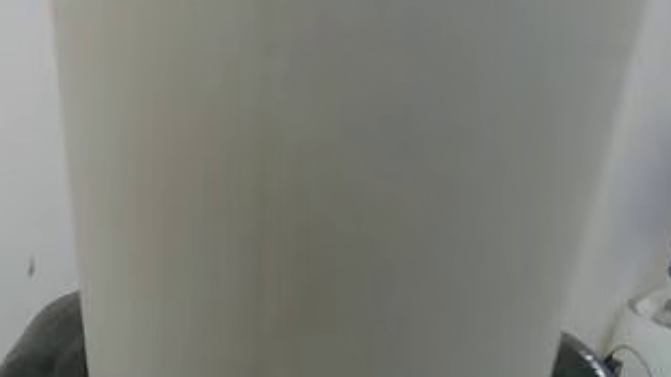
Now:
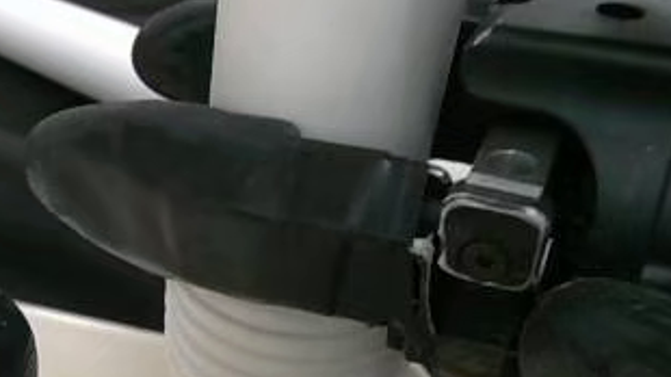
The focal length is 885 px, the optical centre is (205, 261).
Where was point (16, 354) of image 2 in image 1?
on the gripper
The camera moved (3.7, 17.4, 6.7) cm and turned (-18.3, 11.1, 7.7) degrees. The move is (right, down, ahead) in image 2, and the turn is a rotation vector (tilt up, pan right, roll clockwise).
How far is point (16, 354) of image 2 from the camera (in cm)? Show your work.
Match in image 1: it moves with the camera, so can't triangulate
Estimated depth ≈ 9.4 cm
